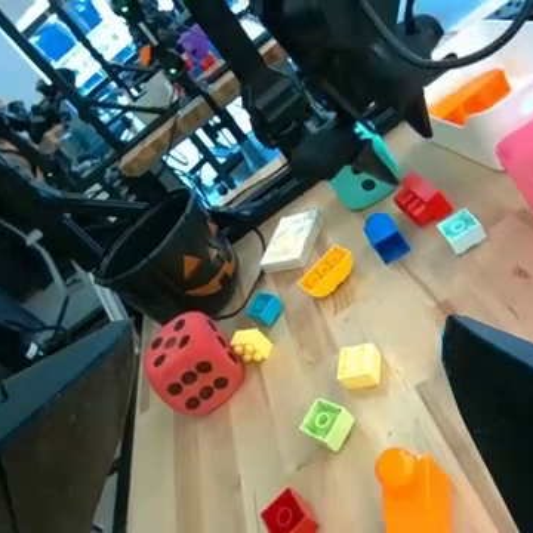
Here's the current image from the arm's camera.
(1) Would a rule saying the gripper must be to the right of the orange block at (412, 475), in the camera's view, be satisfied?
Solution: no
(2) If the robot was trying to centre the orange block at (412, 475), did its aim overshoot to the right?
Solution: no
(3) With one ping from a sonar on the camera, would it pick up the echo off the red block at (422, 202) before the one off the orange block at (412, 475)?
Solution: no
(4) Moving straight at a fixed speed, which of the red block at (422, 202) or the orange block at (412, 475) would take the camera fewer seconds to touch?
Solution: the orange block
